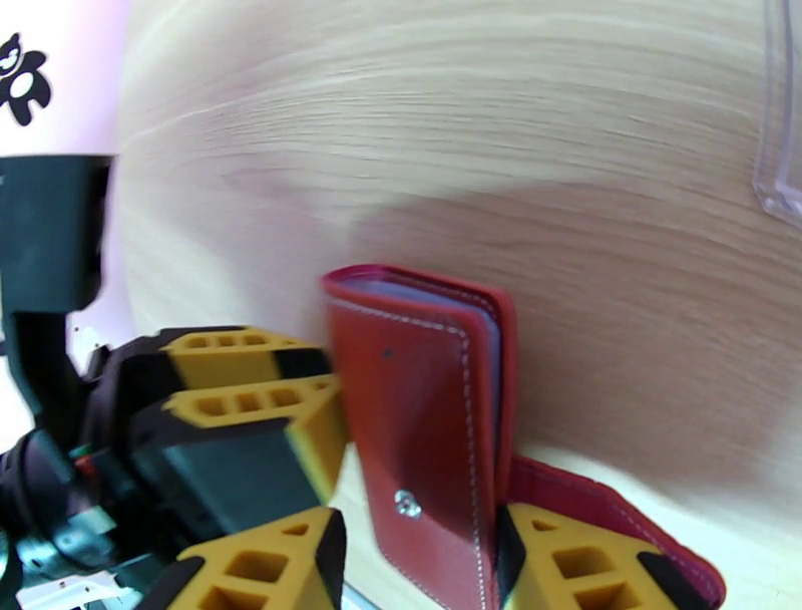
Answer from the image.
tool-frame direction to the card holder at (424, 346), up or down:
up
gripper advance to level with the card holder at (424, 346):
0.019 m
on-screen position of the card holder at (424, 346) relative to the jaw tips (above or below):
above
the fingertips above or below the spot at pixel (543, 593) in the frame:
above
